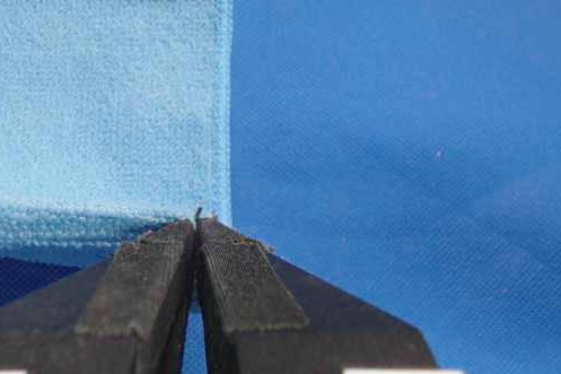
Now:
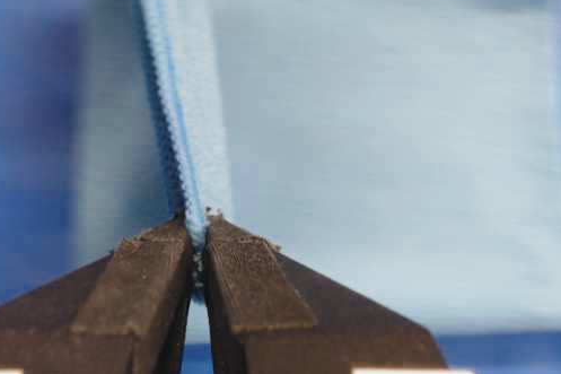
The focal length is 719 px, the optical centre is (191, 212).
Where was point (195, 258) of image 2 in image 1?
moved
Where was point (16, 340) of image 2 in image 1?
on the gripper
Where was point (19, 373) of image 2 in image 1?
on the gripper
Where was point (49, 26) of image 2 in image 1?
out of view
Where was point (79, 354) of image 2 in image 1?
on the gripper
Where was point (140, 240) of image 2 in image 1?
on the gripper
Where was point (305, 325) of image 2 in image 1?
on the gripper
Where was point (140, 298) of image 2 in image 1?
on the gripper
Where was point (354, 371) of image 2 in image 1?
on the gripper
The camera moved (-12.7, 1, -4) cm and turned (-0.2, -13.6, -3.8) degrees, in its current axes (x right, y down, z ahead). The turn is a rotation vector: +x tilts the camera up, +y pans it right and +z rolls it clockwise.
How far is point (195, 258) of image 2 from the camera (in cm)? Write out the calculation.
Match in image 1: it moved, so can't triangulate
Estimated depth ≈ 14.3 cm
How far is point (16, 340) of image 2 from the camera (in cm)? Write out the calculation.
Match in image 1: it moves with the camera, so can't triangulate
Estimated depth ≈ 9.1 cm
